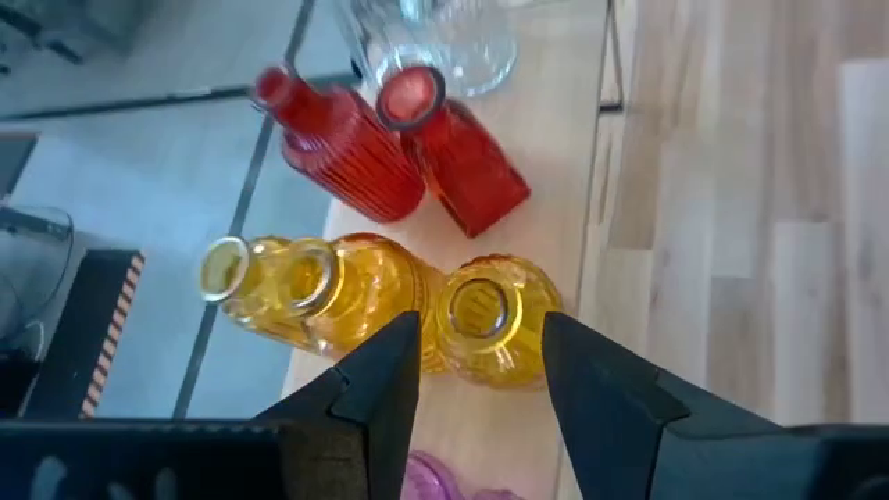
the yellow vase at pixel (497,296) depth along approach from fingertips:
7.0 cm
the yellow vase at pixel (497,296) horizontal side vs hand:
right
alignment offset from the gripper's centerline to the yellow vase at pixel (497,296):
1.0 cm to the right / 2.3 cm down
